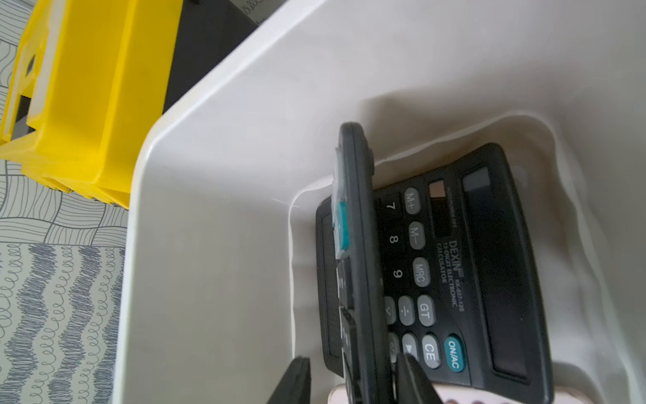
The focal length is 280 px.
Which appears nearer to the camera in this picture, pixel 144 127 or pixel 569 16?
pixel 569 16

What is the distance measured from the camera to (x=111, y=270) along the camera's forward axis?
545mm

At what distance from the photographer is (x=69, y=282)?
50.4cm

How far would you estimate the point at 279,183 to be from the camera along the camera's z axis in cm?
20.6

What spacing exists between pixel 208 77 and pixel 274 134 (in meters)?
0.038

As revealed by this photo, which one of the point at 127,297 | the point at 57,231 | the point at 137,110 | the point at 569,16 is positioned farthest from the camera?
the point at 57,231

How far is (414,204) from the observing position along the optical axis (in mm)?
177

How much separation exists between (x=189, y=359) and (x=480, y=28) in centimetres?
19.5

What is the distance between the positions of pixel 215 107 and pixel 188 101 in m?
0.016

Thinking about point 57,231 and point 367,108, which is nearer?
point 367,108

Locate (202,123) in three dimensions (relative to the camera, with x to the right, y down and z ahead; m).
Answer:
(-0.057, -0.035, 0.144)

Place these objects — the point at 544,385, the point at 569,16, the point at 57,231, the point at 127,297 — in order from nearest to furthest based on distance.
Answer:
1. the point at 569,16
2. the point at 544,385
3. the point at 127,297
4. the point at 57,231

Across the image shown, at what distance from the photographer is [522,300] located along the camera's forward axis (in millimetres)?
120

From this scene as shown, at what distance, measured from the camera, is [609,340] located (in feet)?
0.414

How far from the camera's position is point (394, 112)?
13.6 centimetres

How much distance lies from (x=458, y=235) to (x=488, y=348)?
0.055 metres

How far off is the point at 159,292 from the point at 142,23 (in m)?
0.152

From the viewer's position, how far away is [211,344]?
17.0cm

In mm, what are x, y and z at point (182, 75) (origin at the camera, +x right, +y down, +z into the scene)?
(-94, -80, 204)

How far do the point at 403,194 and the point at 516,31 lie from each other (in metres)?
0.108

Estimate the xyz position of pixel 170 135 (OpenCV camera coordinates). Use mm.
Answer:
(-77, -31, 154)

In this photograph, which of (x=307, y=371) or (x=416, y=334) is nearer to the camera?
(x=307, y=371)

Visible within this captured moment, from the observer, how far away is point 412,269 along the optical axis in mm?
173
